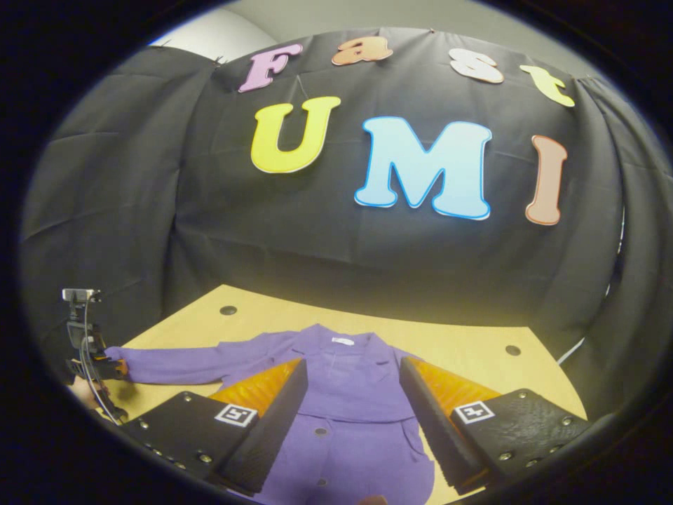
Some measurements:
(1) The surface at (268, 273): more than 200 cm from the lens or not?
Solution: nope
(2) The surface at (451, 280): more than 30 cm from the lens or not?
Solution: yep
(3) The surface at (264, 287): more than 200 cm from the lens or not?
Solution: nope
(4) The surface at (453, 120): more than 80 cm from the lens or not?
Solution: nope
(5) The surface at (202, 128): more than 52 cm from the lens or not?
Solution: yep
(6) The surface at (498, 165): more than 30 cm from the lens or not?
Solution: yep
